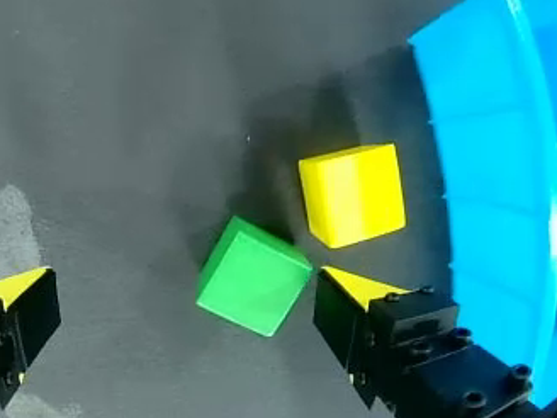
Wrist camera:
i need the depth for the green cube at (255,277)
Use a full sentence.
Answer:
The camera sees the green cube at (255,277) at a depth of 11.4 cm.
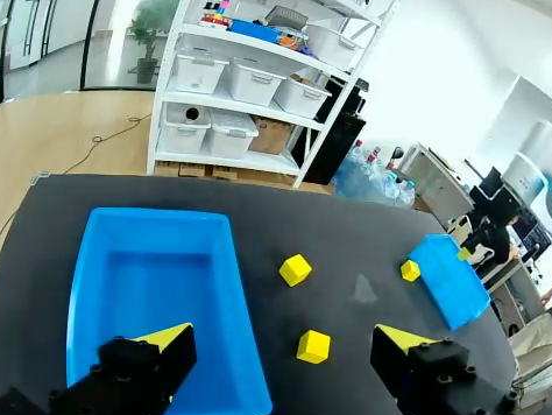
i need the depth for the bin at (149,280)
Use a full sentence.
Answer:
The camera sees the bin at (149,280) at a depth of 26.4 cm.
